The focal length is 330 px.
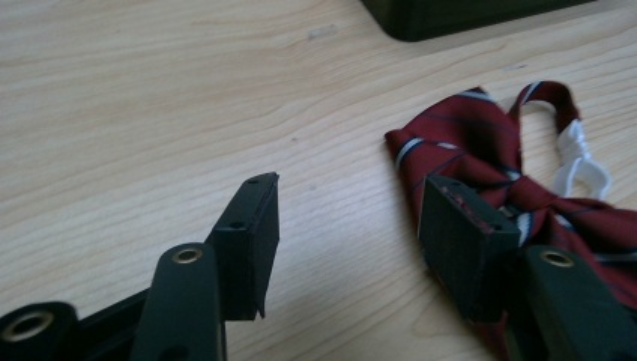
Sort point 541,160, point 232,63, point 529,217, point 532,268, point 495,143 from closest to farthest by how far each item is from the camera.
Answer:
point 532,268 < point 529,217 < point 495,143 < point 541,160 < point 232,63

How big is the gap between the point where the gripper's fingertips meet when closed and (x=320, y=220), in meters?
0.038

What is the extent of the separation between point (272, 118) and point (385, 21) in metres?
0.106

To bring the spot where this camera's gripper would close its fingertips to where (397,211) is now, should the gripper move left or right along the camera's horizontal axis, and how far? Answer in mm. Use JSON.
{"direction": "right", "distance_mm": 27}

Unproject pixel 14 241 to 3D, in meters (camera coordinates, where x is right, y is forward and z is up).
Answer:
(-0.132, 0.140, -0.026)

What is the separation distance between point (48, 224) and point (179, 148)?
6.5 centimetres

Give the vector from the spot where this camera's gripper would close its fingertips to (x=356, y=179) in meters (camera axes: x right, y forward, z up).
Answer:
(0.009, 0.048, 0.008)

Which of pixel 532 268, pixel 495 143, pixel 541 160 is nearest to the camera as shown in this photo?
pixel 532 268

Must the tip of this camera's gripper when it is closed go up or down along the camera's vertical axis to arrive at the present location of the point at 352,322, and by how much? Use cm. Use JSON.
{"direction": "down", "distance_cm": 4.8}

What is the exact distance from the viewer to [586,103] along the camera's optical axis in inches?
7.50

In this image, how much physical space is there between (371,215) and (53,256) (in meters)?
0.139

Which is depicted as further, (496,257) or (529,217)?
(529,217)

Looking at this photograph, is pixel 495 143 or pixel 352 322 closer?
pixel 352 322

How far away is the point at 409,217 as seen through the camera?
0.151 meters

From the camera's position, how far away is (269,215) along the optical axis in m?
0.090

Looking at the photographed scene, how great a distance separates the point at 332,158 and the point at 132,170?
9.9 cm

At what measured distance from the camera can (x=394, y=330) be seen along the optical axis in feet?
0.414

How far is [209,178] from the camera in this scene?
0.160 meters

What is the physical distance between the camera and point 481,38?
8.67 inches

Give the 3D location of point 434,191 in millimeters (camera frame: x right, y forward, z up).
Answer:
(32, 91, -3)

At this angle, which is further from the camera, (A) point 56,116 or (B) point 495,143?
(A) point 56,116

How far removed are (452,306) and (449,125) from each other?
0.282 ft

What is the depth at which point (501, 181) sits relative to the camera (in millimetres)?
139

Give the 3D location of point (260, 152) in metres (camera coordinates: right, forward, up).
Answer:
(-0.030, 0.168, 0.014)

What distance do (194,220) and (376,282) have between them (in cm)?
8.5

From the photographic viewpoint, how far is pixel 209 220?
148 millimetres

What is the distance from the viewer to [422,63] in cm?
20.6
